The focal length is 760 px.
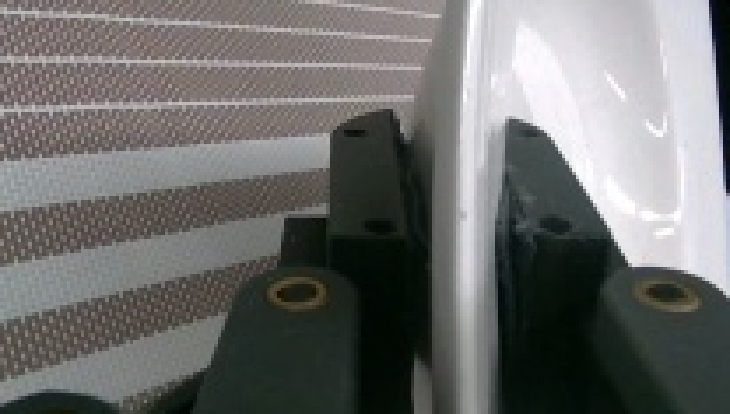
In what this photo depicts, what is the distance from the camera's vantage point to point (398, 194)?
0.089 meters

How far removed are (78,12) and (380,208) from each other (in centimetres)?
13.7

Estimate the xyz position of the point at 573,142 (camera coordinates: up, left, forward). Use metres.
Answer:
(0.016, -0.050, 0.183)

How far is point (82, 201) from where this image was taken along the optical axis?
0.172m

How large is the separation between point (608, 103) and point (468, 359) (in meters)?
0.130

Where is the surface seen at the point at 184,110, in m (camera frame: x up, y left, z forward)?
(0.026, 0.049, 0.205)

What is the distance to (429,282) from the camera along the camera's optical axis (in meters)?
0.084

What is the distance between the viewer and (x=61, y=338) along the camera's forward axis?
0.158 meters

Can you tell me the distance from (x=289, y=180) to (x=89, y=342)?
0.081 meters

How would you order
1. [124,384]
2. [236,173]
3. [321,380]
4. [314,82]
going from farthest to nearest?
[314,82], [236,173], [124,384], [321,380]

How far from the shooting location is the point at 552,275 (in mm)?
79

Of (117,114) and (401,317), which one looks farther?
(117,114)

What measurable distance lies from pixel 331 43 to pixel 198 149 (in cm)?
8.0

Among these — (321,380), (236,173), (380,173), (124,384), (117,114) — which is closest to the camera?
(321,380)

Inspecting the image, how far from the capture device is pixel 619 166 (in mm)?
191

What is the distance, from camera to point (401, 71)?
0.954 ft

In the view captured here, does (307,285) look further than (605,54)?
No

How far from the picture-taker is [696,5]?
0.190 m

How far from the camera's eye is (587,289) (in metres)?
0.080

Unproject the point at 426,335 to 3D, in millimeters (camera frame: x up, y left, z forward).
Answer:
(-14, -7, 84)

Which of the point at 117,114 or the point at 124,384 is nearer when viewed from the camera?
the point at 124,384
